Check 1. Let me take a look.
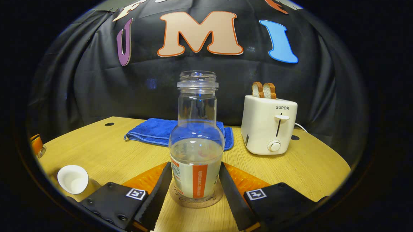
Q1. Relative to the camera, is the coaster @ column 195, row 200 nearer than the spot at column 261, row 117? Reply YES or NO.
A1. YES.

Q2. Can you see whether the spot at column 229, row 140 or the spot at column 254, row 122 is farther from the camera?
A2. The spot at column 229, row 140.

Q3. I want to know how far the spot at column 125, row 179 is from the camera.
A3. About 14.3 centimeters.

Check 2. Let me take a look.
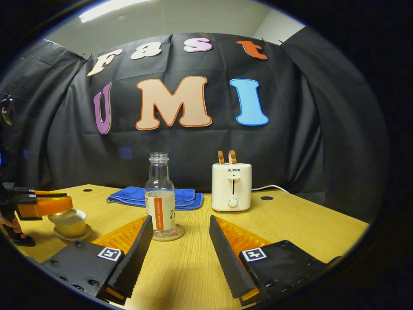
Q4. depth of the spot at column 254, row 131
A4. About 60.3 centimeters.

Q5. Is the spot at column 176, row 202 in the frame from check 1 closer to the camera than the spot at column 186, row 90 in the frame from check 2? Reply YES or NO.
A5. YES.

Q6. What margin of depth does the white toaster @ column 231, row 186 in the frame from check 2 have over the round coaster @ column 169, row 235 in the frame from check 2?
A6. About 14.4 centimeters.

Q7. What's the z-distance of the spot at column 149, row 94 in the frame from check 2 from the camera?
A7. About 59.7 centimeters.

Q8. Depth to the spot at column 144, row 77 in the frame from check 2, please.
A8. About 59.9 centimeters.

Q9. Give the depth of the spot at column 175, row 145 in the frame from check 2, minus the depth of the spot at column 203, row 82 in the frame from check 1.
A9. 51.0 centimeters.

